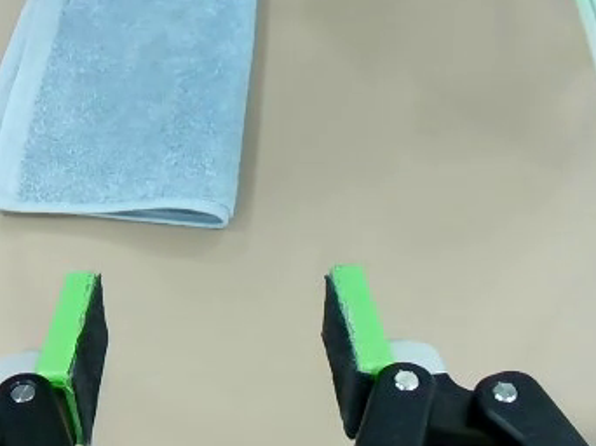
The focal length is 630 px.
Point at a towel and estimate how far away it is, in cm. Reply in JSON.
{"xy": [117, 103], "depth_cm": 43.0}
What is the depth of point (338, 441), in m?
0.318
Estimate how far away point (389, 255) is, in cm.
37.6
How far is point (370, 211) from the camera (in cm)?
39.1
